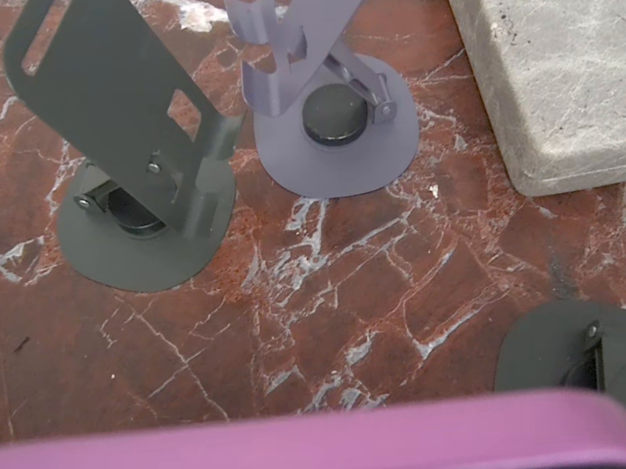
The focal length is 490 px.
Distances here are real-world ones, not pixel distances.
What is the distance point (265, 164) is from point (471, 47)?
0.391 feet

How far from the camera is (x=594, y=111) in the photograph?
0.215 meters

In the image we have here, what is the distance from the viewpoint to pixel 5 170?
0.258 m

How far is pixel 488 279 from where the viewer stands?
0.719ft

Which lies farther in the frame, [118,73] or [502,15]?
[502,15]

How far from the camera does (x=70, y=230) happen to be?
0.239 metres

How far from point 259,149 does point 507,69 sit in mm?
119

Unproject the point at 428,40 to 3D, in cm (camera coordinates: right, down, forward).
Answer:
(6.3, -9.7, 28.4)

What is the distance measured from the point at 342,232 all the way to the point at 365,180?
0.093 feet

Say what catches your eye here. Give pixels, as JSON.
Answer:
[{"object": "phone", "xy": [288, 464]}]

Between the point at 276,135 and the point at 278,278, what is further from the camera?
the point at 276,135

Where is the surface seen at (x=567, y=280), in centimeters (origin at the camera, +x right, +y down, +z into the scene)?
(11.4, 2.0, 21.7)

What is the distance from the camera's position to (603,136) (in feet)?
0.687

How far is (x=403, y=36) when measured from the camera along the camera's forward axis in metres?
0.286

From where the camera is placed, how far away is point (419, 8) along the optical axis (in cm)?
29.4

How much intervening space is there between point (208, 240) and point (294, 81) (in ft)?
0.258

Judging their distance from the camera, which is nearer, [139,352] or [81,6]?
[81,6]

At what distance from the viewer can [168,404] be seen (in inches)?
7.89
